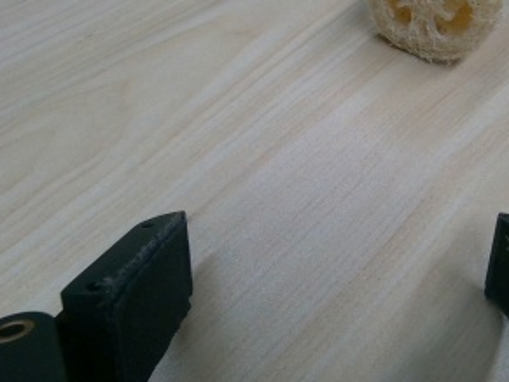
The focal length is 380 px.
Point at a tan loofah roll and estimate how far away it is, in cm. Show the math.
Location: (438, 28)
Opposite edges: (380, 30), (490, 30)
Apparent size = 490 - 380 = 110 px
Physical size ≈ 3.8 cm
Depth = focal length * physical size / apparent size = 380 * 3.8 / 110 = 13.1 cm
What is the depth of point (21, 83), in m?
0.14
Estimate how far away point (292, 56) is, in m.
0.14
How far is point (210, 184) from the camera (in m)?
0.12
